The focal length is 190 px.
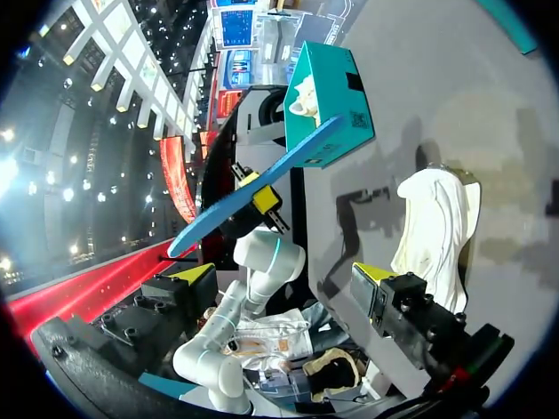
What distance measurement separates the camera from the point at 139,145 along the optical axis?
4.778m

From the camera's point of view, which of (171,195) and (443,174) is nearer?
(443,174)

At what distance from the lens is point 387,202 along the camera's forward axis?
1.183ft

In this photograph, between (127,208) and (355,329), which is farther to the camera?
(127,208)

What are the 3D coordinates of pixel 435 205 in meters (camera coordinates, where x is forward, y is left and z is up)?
(0.157, -0.173, 0.002)

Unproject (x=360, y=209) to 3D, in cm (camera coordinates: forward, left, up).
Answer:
(47.7, -21.8, -0.2)

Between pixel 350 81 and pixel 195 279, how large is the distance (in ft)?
1.659

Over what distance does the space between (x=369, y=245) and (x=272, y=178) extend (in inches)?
14.17

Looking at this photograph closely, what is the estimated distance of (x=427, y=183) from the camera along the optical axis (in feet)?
0.523

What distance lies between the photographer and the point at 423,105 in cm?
21.4

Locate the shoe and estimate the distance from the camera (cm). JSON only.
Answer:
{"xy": [435, 227], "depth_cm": 16.5}

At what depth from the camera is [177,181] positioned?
5671 mm

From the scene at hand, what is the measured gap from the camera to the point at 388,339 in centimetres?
31.8

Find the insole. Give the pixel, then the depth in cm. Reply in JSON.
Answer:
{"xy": [261, 185], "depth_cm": 19.6}

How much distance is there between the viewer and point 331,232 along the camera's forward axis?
2.265ft

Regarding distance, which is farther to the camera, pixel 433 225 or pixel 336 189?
pixel 336 189

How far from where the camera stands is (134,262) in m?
4.316

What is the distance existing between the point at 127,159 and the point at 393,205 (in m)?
6.613

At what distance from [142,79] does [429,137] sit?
7.501 m
